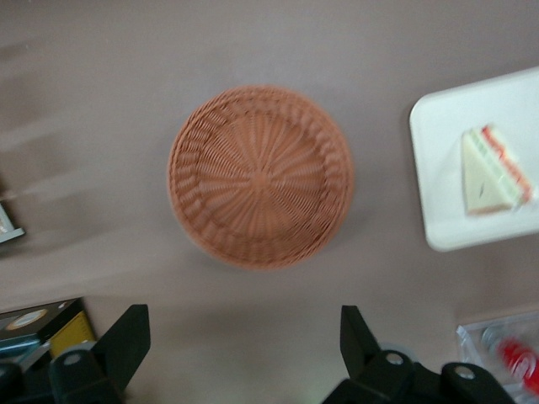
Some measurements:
Operator: How far does the TCP still need to travel forward to reach the level of the round reddish-brown wicker basket at [261, 168]?
Robot: About 15.6 inches.
